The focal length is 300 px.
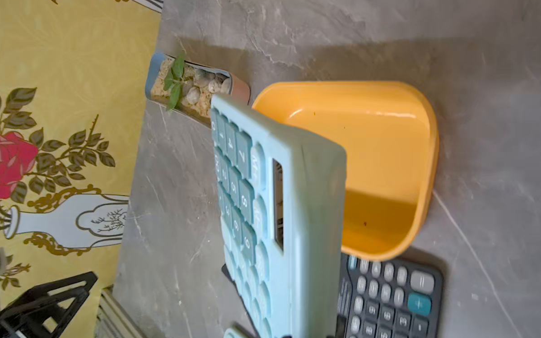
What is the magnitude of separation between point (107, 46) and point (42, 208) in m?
0.363

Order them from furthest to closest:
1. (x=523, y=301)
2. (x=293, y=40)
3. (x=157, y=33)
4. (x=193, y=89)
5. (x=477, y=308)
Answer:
(x=157, y=33), (x=193, y=89), (x=293, y=40), (x=477, y=308), (x=523, y=301)

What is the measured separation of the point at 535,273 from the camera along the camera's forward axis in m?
0.250

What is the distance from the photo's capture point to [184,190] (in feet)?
2.032

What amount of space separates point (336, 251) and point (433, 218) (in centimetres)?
28.1

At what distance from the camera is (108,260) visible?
0.835 meters

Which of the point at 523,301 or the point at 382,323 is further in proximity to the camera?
the point at 382,323

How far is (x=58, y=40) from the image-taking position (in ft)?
2.225

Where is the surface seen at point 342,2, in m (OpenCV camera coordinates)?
(0.102, -0.213, 0.417)

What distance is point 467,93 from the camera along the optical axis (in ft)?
0.986

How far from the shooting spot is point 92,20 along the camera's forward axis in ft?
2.334

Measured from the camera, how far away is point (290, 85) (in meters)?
0.370

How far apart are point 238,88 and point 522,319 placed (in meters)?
0.447

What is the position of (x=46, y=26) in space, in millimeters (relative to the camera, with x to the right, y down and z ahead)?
(-437, -261, 662)

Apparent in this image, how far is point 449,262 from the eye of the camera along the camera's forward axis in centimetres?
29.7

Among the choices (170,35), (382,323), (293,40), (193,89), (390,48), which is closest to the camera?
(382,323)

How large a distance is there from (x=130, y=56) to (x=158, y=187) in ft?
1.037

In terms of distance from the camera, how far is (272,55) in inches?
19.45

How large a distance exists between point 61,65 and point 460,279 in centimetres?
80.1

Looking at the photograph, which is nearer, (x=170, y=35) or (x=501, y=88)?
(x=501, y=88)

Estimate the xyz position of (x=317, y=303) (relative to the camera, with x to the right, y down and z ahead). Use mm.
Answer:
(13, 33, 78)

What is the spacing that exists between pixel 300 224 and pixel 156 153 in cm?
67.5

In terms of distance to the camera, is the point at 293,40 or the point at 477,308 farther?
the point at 293,40
